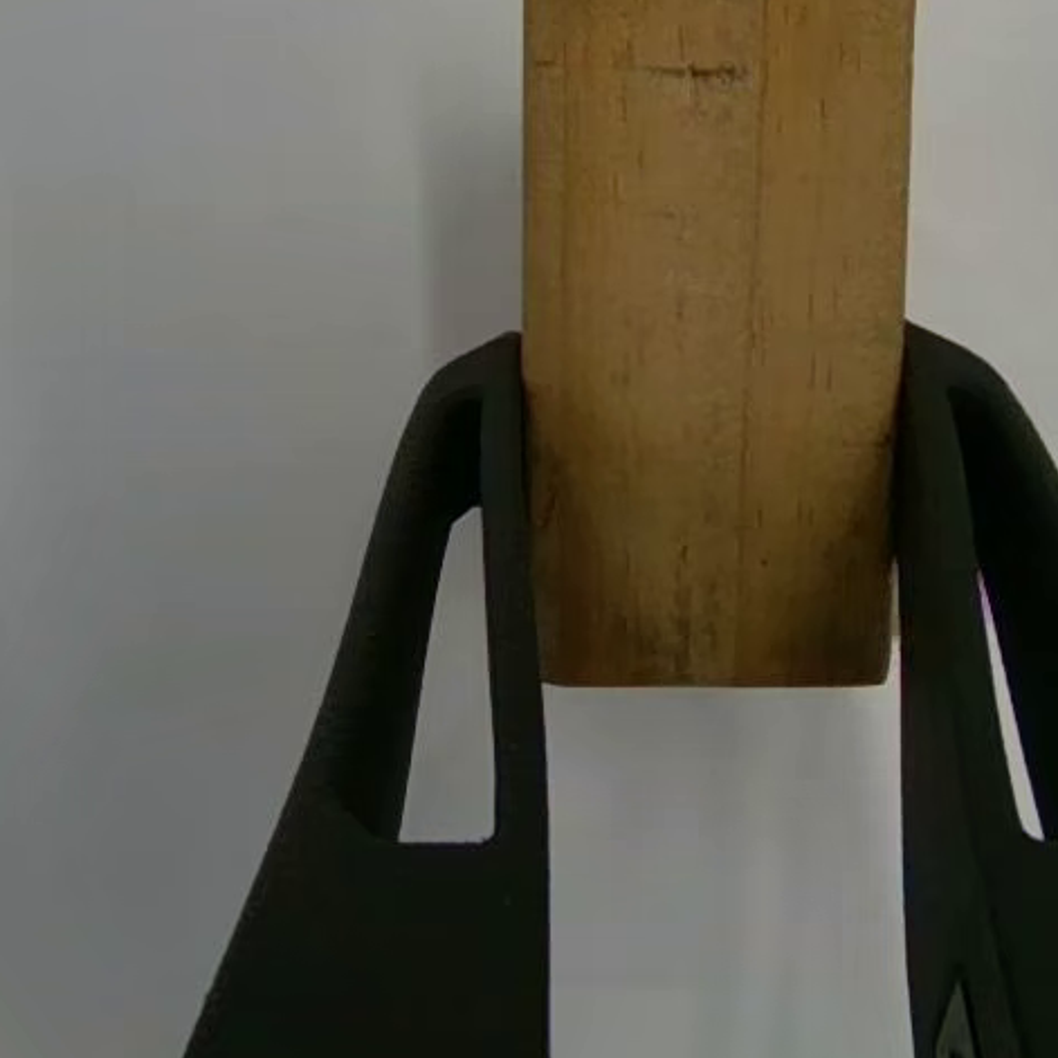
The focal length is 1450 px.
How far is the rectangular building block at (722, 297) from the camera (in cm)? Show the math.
Actual span ≈ 3.2 cm
Edges: (524, 296), (904, 298)
Apparent span = √((904 - 524)² + (298 - 296)²) = 380 px
Distance from the camera = focal length · actual span / apparent span = 1450 · 3.2 / 380 = 12.2 cm
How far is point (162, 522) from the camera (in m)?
0.18
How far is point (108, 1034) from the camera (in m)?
0.18
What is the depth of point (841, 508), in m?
0.12
